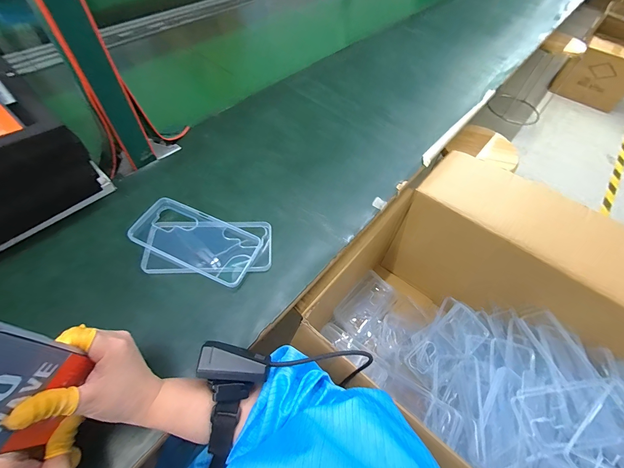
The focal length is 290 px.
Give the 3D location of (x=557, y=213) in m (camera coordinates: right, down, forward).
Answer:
(0.511, -0.043, 0.612)

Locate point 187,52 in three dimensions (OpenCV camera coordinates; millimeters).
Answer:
(-389, -564, 913)

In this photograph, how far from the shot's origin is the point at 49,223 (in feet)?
1.379

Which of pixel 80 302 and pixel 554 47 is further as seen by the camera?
pixel 554 47

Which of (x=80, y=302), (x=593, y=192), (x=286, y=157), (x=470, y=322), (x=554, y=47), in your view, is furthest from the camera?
(x=554, y=47)

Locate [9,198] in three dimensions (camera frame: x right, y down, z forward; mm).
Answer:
(-358, -42, 347)

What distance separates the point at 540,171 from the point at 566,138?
14.25 inches

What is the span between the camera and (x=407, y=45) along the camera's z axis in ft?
2.721

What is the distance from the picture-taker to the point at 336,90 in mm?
697

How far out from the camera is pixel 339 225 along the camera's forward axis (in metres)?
0.473

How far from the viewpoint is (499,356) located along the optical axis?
0.580 meters

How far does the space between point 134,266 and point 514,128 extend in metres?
2.330

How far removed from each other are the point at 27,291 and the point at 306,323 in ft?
1.190

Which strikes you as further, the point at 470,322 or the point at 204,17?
the point at 204,17

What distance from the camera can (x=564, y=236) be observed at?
2.004 ft

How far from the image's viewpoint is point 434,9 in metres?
1.122

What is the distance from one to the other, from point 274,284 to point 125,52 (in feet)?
2.471

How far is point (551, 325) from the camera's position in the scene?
0.593 metres

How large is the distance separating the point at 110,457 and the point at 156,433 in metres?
0.043

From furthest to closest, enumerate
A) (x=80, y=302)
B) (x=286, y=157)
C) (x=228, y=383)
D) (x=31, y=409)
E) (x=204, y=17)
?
(x=204, y=17) > (x=286, y=157) > (x=80, y=302) > (x=228, y=383) > (x=31, y=409)

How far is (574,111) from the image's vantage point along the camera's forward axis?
1991mm

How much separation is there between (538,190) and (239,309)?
25.73 inches

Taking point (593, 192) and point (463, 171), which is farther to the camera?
point (593, 192)
